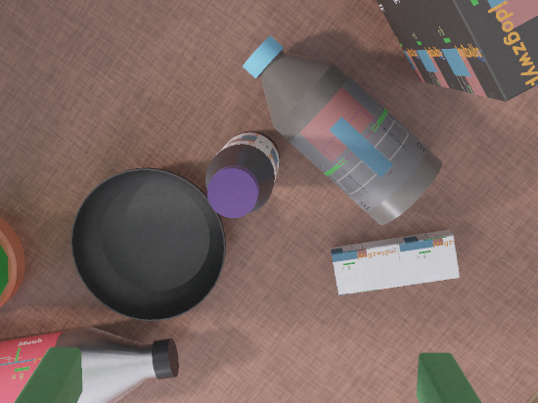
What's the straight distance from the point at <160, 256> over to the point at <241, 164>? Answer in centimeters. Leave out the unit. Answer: 17
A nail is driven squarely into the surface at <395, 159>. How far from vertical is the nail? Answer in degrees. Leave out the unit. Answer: 20
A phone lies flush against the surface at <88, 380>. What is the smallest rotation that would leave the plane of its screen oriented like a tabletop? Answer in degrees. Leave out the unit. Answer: 27
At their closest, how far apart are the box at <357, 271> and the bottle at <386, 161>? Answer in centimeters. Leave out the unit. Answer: 2
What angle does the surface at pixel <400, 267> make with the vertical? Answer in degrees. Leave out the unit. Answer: 90
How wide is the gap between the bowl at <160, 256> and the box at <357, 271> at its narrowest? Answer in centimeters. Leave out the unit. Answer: 8
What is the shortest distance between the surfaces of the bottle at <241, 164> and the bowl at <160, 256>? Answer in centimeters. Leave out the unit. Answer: 2
